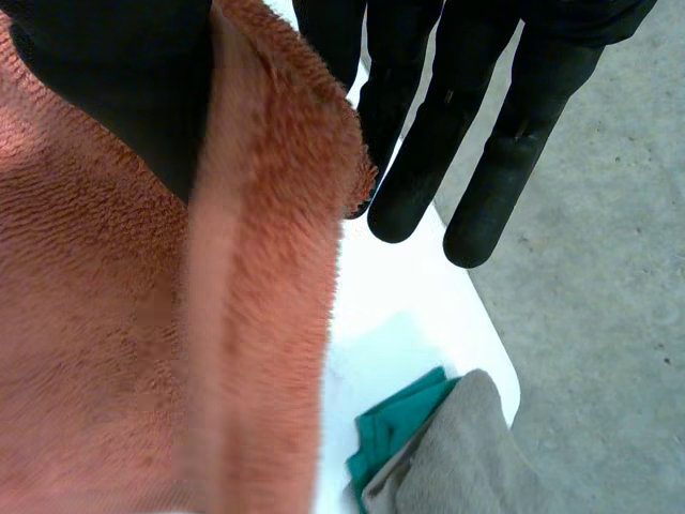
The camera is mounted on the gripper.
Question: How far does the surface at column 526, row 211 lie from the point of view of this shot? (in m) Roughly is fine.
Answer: 0.64

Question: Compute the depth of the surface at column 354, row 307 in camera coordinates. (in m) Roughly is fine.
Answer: 0.46

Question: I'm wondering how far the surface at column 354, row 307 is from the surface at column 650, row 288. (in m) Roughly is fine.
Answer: 0.43

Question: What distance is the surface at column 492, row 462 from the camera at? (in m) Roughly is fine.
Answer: 0.37

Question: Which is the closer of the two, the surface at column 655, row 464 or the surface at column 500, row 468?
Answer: surface at column 500, row 468

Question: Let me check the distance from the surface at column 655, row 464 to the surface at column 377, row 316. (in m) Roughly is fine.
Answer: 0.52

